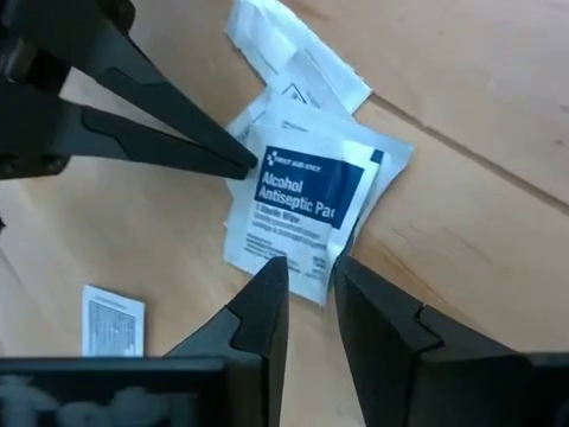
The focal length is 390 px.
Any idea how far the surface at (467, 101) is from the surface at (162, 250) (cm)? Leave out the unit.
12.2
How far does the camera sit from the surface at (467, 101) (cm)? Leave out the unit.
10.1
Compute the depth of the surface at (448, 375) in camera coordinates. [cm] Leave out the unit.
5.5
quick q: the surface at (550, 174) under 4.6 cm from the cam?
Nope
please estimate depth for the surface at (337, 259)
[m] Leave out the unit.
0.118
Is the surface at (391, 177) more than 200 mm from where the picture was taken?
Nope
